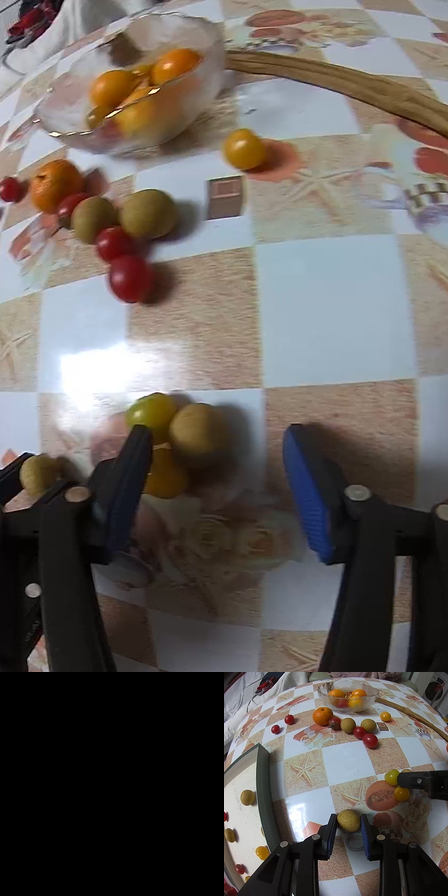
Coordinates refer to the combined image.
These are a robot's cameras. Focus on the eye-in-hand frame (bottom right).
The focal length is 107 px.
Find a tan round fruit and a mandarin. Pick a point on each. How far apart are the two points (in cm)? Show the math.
Tan round fruit: at (348, 823), depth ≈ 10.5 cm
Mandarin: at (322, 715), depth ≈ 14.3 cm
Offset in the image plane ≈ 16.4 cm
Depth offset = 14.3 - 10.5 = 3.8 cm
Distance = √(offset in the image plane² + depth offset²) = √(16.4² + 3.8²) = 16.8 cm
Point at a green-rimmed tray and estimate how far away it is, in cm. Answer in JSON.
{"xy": [263, 783], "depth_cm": 11.6}
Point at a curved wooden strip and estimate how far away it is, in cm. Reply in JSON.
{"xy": [416, 718], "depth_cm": 18.8}
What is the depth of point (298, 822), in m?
0.124
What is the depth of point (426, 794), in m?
0.142
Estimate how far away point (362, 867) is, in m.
0.113
